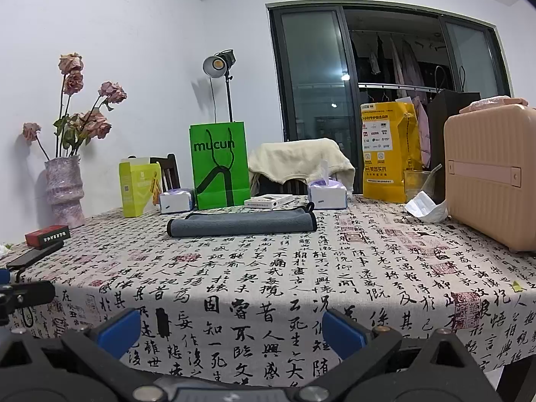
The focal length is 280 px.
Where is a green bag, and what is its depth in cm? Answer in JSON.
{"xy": [220, 164], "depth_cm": 84.9}
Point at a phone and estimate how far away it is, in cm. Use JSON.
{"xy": [34, 255], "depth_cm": 50.9}
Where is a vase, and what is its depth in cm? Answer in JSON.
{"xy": [63, 178], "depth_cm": 75.8}
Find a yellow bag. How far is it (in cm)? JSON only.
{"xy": [391, 135], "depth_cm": 69.1}
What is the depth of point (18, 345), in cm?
6.5
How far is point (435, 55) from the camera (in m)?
2.36
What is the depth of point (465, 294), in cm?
22.3
